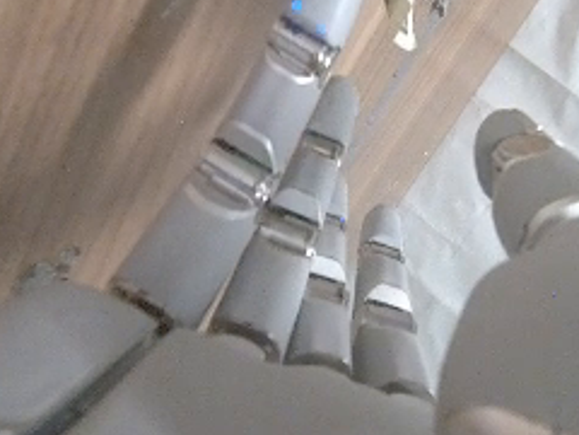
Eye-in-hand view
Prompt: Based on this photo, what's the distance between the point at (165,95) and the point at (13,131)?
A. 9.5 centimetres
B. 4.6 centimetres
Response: B. 4.6 centimetres

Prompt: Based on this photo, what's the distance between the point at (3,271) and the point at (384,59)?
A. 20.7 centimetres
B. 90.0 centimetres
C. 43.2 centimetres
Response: A. 20.7 centimetres

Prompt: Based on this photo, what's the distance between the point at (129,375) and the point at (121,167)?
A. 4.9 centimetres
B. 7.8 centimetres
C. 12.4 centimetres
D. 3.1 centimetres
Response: C. 12.4 centimetres

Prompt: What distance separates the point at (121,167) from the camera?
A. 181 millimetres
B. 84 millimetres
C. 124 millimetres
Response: A. 181 millimetres

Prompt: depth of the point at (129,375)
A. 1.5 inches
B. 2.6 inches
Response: B. 2.6 inches

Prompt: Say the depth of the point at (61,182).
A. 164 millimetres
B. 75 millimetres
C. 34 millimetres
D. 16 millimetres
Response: A. 164 millimetres

